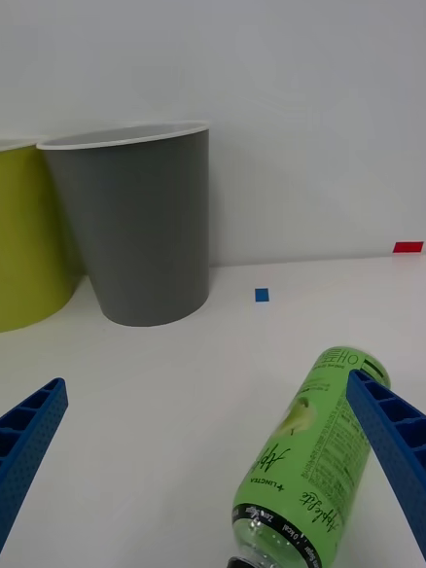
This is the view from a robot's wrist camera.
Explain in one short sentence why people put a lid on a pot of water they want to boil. A lid traps heat, so the water boils sooner.
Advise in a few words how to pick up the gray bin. pinch the rim and lift straight up
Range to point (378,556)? About 0.239 metres.
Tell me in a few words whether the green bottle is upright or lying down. lying on its side
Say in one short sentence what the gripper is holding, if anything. The gripper isn't holding anything.
